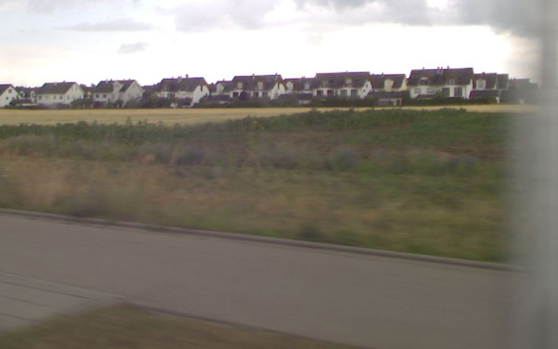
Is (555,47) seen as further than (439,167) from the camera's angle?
No

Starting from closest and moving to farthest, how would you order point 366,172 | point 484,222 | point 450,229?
point 450,229
point 484,222
point 366,172

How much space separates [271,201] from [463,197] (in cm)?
336

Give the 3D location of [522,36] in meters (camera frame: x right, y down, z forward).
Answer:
(0.72, -0.40, 1.99)

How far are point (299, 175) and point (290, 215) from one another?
6.07 m

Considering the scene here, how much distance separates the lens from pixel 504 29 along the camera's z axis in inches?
81.0

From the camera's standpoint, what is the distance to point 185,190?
1272 centimetres

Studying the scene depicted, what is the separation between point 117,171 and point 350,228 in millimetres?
9873

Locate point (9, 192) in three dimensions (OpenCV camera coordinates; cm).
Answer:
(-417, 29, 955)

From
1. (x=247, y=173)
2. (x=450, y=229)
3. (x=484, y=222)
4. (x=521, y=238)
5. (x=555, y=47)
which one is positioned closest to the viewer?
(x=555, y=47)

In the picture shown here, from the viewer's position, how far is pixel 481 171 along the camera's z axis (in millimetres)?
16899

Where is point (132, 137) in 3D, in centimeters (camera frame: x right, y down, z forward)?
(-723, -175, 3096)

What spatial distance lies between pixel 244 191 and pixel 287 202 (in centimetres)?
215

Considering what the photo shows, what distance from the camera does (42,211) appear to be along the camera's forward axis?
8.78 m

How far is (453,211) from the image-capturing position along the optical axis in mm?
11025

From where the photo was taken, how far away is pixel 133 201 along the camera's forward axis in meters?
8.56

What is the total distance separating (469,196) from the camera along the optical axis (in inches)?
497

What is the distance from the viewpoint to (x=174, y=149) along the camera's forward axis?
870 inches

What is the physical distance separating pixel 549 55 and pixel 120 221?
6.78 metres

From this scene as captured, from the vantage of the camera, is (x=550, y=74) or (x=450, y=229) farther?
(x=450, y=229)

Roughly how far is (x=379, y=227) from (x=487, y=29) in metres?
7.18

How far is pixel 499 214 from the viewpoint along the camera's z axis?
386 inches

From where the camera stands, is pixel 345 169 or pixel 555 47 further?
pixel 345 169
